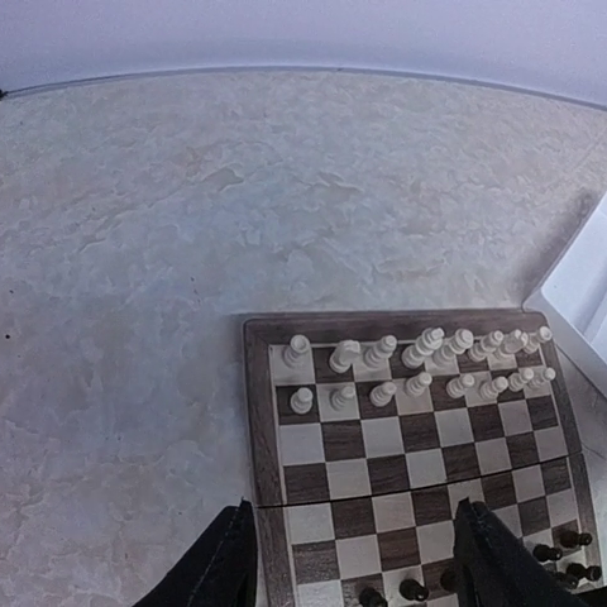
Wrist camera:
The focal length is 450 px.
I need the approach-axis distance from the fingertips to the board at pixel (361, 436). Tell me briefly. Roughly 184 mm.
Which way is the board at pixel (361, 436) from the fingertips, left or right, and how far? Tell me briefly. For the board at pixel (361, 436): 8 mm right.
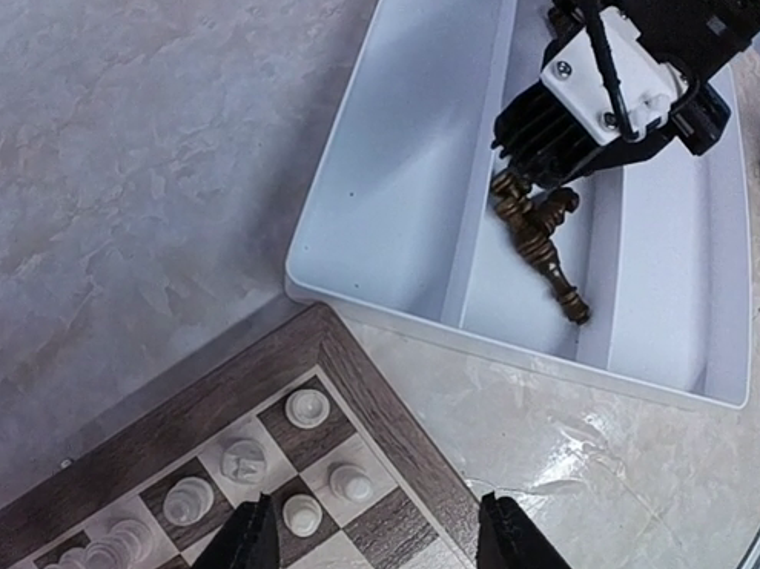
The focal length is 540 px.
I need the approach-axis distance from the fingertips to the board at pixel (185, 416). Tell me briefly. Roughly 96 mm.
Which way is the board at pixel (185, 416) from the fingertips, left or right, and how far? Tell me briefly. For the board at pixel (185, 416): 77 mm left.
